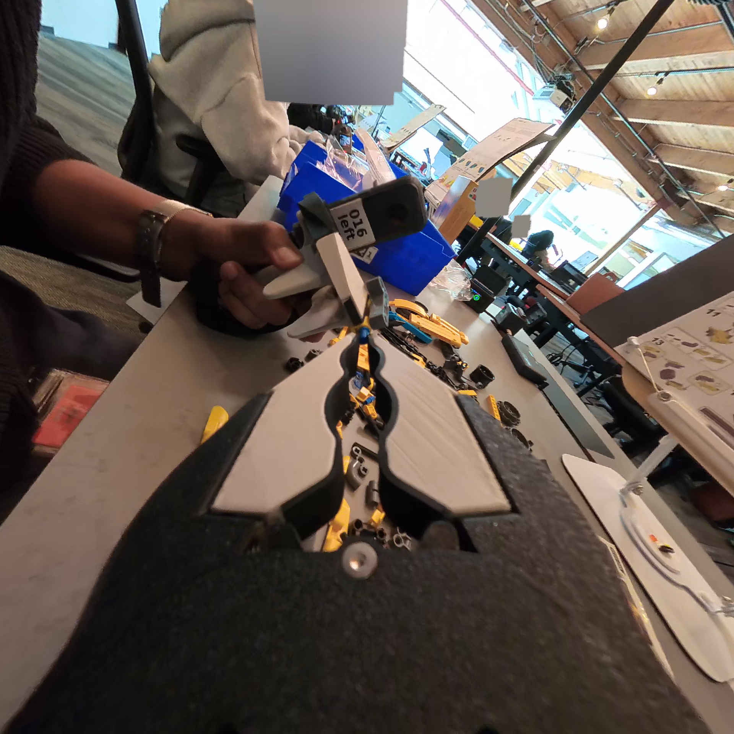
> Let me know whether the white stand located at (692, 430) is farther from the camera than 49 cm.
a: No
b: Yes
a: No
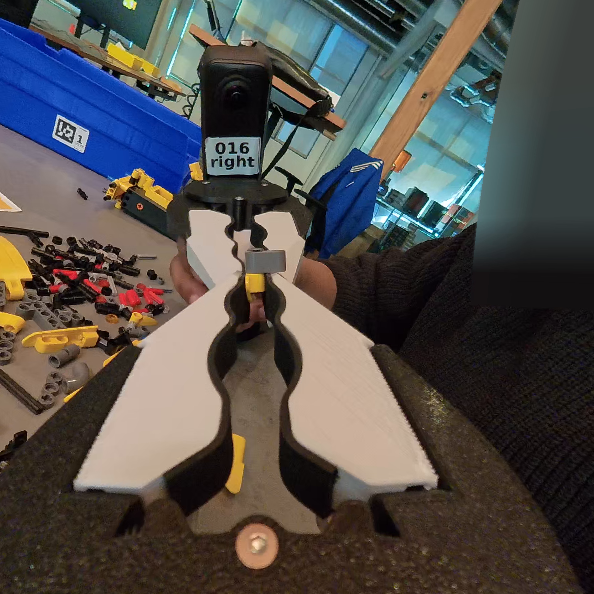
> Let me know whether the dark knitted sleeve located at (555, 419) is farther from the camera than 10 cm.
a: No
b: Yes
b: Yes
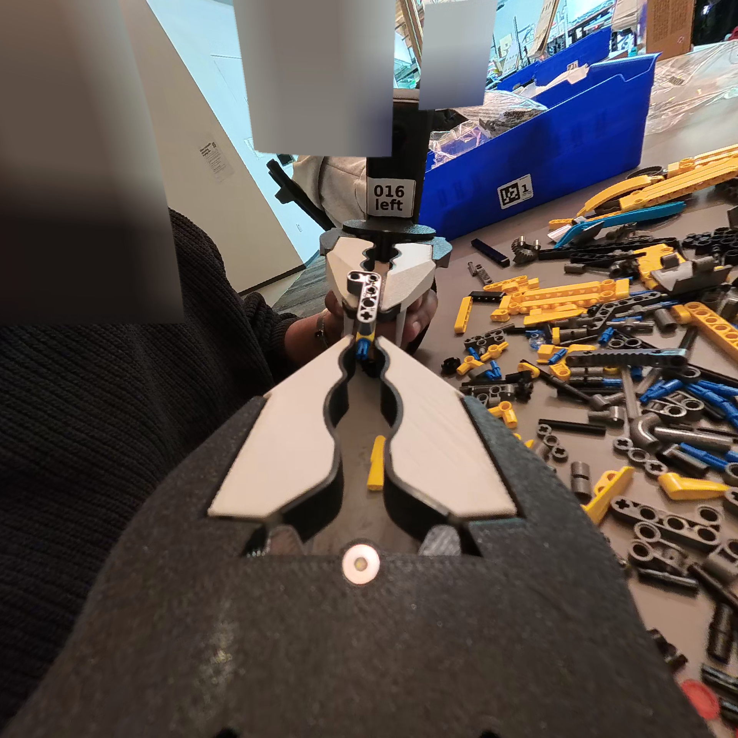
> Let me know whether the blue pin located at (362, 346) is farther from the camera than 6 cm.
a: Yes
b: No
a: Yes
